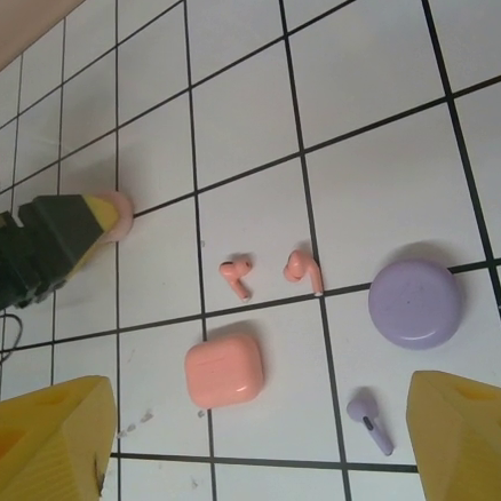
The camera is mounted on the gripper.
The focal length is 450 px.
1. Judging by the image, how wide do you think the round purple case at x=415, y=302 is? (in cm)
5cm
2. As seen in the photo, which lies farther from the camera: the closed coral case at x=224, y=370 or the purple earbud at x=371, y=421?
the closed coral case
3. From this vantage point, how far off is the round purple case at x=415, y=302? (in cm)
24cm
